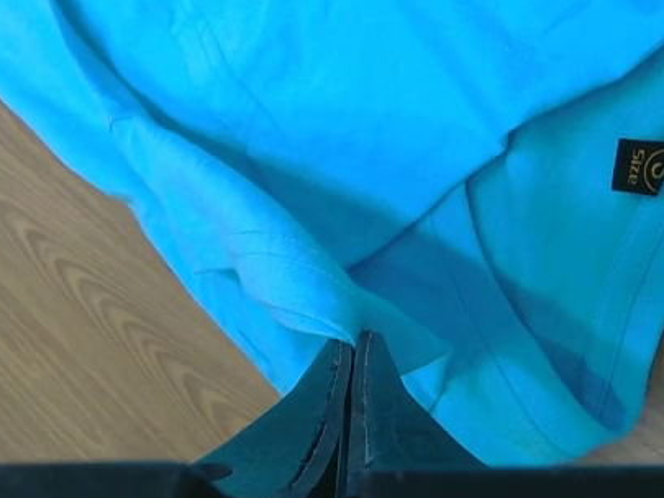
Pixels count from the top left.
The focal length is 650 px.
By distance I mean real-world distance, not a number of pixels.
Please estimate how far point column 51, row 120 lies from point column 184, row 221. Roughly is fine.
Roughly 4 inches in a straight line.
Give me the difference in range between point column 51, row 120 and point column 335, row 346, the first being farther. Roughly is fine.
Roughly 8 inches.
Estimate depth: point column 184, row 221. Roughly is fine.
Close to 11 inches.
